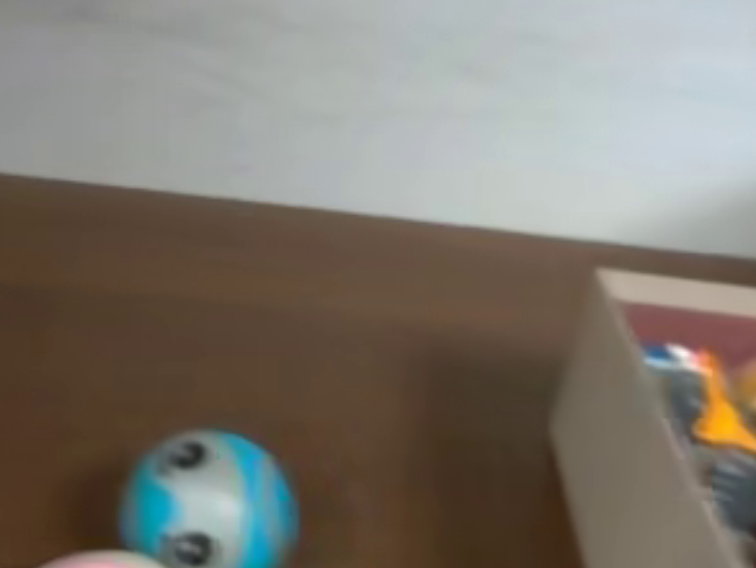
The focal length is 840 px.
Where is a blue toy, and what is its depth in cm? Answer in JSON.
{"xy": [207, 509], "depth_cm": 27.5}
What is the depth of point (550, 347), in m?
0.503
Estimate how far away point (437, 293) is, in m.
0.541
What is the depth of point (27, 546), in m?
0.315
